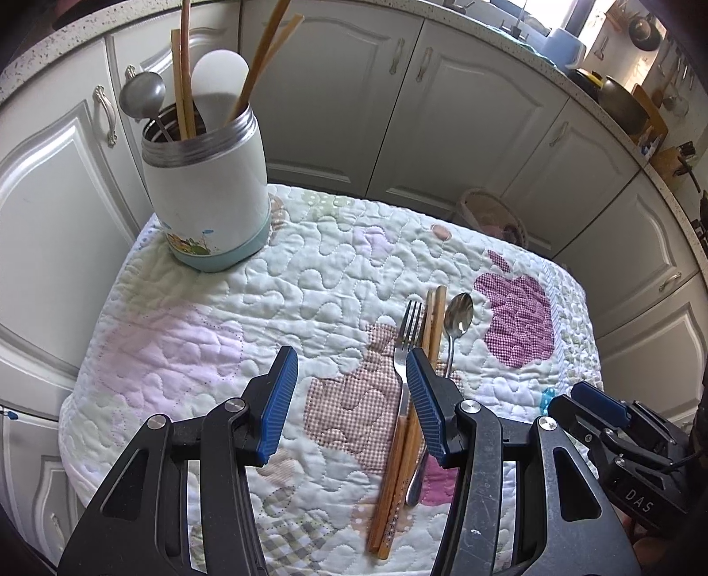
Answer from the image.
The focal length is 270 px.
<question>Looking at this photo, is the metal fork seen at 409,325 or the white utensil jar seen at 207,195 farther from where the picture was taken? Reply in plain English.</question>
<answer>Between the metal fork seen at 409,325 and the white utensil jar seen at 207,195, the one lying at greater depth is the metal fork.</answer>
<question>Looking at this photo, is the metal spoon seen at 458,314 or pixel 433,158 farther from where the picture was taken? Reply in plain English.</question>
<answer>Between the metal spoon seen at 458,314 and pixel 433,158, the one lying at greater depth is pixel 433,158.</answer>
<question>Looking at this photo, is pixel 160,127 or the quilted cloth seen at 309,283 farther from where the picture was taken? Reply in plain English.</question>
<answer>Between pixel 160,127 and the quilted cloth seen at 309,283, the one lying at greater depth is the quilted cloth seen at 309,283.</answer>
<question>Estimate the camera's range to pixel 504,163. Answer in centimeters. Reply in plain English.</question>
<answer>Pixel 504,163 has a depth from the camera of 70.2 centimeters.</answer>
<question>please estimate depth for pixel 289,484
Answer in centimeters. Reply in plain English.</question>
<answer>Pixel 289,484 has a depth from the camera of 15.2 centimeters.</answer>
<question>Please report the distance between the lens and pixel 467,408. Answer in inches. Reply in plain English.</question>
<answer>The distance between the lens and pixel 467,408 is 2.8 inches.</answer>
